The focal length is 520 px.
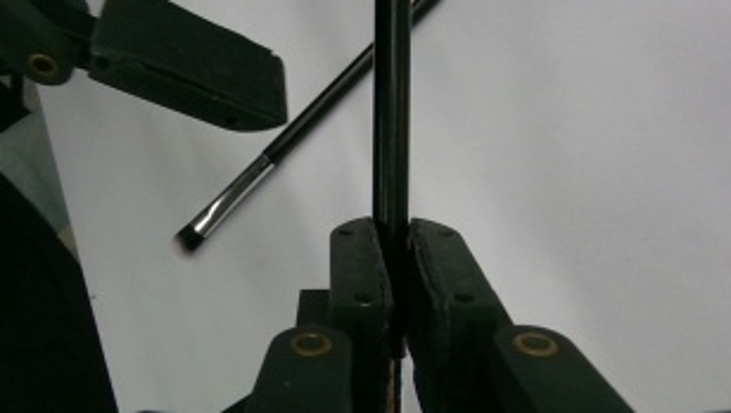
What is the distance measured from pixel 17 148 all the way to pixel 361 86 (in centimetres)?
26.7

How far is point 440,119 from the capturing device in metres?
0.202

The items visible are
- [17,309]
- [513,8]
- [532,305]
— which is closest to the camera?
[532,305]

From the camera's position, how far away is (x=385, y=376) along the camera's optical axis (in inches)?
3.04

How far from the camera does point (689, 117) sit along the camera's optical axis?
19.1cm

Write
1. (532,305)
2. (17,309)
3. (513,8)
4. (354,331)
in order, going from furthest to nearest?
1. (17,309)
2. (513,8)
3. (532,305)
4. (354,331)

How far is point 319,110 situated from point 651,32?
129 mm

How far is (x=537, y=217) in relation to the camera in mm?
189

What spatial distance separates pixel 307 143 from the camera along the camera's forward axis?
0.207 m

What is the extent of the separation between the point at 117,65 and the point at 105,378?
0.222 m

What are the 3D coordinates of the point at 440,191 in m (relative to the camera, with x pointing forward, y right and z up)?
(0.196, 0.028, 0.006)

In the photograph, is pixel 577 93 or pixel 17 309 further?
pixel 17 309

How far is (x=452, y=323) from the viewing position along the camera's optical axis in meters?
0.073

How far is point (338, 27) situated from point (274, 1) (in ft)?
0.105

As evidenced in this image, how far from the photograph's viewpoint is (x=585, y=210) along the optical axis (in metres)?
0.187

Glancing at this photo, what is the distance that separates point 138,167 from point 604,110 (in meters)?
0.185

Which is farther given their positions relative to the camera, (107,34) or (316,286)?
(316,286)

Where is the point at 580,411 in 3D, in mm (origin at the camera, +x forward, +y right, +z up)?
(56, 24, -23)

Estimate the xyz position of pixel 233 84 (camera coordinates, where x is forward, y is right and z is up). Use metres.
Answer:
(0.104, -0.027, 0.024)

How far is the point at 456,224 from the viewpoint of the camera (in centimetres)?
19.2

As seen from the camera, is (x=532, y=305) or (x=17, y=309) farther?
(x=17, y=309)

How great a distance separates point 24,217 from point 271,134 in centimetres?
19.8

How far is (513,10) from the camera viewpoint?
8.26 inches
